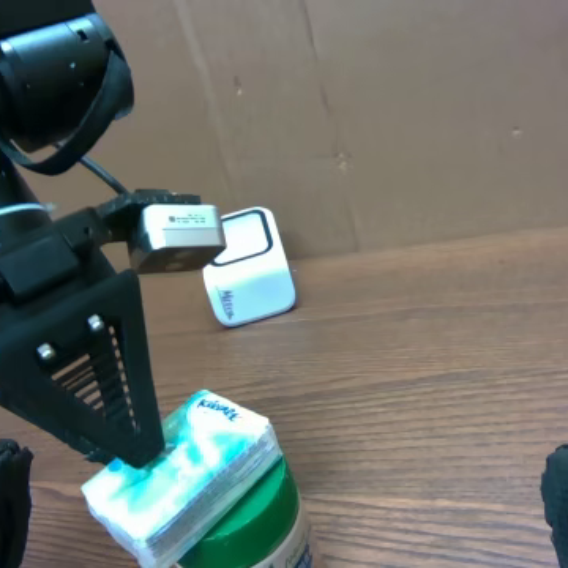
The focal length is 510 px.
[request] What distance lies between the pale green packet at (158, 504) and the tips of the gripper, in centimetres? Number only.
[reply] 13.5
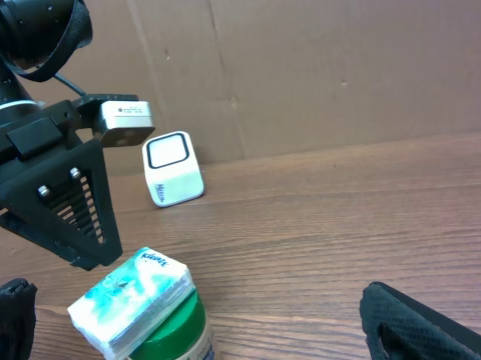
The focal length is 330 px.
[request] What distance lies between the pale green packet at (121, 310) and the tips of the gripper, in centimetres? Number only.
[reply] 13.6
